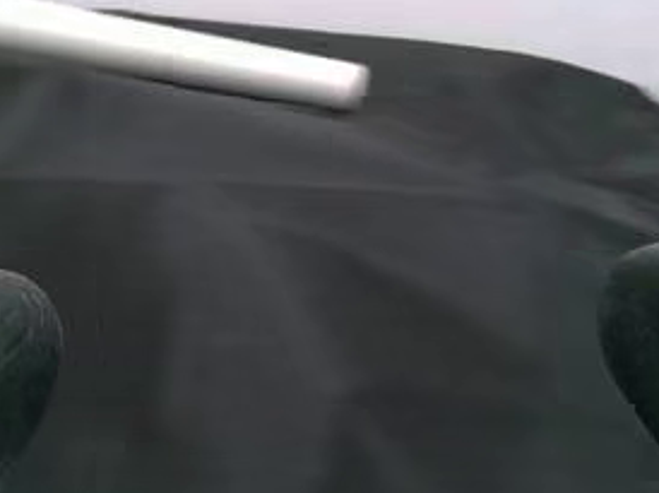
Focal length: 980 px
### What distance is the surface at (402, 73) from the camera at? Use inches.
22 in.

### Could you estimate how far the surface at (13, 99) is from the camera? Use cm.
38 cm.

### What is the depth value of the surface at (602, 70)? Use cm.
61 cm.

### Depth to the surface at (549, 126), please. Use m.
0.50 m.

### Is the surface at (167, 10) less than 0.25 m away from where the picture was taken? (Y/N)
N.

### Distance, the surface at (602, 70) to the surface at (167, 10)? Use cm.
27 cm.

